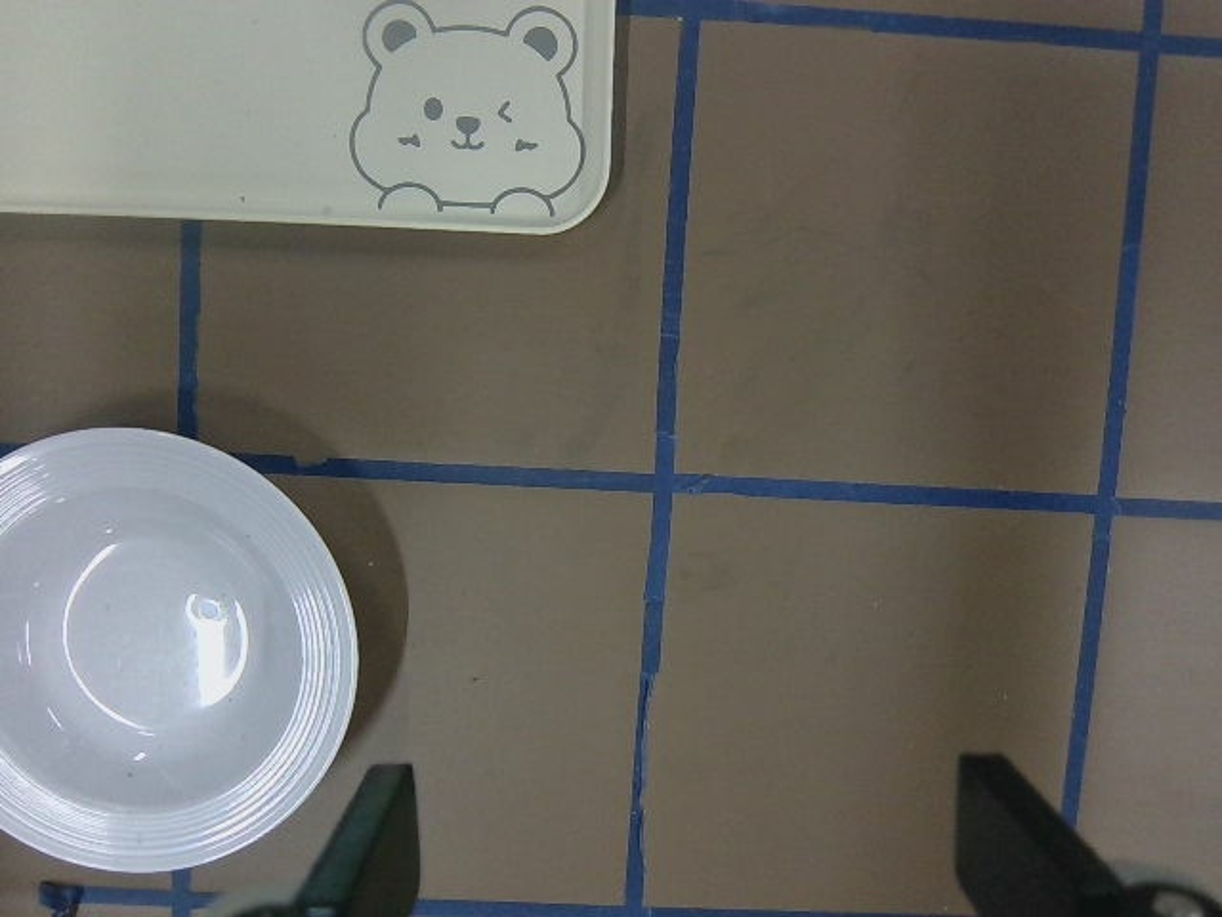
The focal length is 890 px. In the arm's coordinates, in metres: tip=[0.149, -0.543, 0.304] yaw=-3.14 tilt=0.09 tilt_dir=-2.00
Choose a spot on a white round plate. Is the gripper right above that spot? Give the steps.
White round plate: at (165, 652)
Spot straight below the gripper: (618, 550)
Offset right in the image ~ -0.236 m
Offset up in the image ~ -0.048 m
Image right, in the arm's axes = (cos(yaw), sin(yaw)) = (cos(-3.14), sin(-3.14)) = (-1.000, -0.002)
Image up, in the arm's axes = (-sin(yaw), cos(yaw)) = (0.002, -1.000)
Move = offset right * image right + offset up * image up = -0.236 * (-1.000, -0.002) + (-0.048) * (0.002, -1.000) = (0.236, 0.048) m
New position = tip + move = (0.149, -0.543) + (0.236, 0.048) = (0.385, -0.495) m
Length of the move = sqrt(0.236**2 + 0.048**2) = 0.241 m
Lined up (within 0.02 m)? 0.241 >= 0.02, so no
